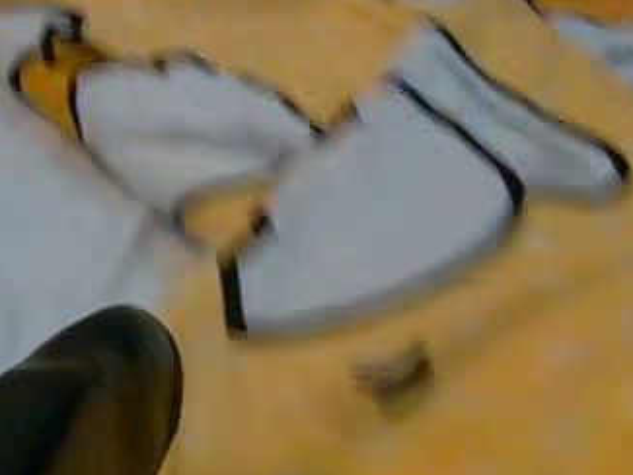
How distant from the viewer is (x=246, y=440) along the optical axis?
0.21 m

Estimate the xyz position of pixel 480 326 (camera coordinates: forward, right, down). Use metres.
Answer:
(0.231, 0.049, 0.026)

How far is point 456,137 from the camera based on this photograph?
0.29 meters

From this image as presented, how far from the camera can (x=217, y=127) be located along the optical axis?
0.33 m

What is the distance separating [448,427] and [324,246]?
0.243 feet

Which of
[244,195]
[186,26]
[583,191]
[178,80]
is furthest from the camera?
[186,26]

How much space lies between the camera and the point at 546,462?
0.20 metres

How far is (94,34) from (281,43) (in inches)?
3.56

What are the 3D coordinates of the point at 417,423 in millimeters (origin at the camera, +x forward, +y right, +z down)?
(214, 28, 51)

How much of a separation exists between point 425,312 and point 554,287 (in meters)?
0.04

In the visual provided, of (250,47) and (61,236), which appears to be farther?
(250,47)

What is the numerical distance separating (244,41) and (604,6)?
273 millimetres

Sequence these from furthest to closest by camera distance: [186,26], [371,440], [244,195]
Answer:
[186,26]
[244,195]
[371,440]

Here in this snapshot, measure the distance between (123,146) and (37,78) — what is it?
0.07 metres

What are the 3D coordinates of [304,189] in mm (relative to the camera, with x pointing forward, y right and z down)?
(275, -4, -16)

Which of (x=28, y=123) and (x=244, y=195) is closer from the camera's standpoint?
(x=244, y=195)

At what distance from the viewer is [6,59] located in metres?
0.41

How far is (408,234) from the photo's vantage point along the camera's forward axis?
25.7 centimetres

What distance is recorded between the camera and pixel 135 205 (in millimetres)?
333

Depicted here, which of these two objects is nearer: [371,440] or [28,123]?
[371,440]

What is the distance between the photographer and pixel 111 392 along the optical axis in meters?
0.08

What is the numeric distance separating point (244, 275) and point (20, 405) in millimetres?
178

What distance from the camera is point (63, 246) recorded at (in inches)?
12.24
